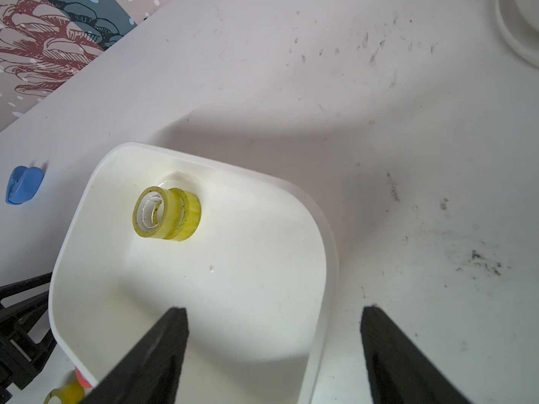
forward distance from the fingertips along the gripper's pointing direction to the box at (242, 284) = 0.095 m
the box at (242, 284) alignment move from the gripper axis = Left by 0.027 m; down by 0.091 m
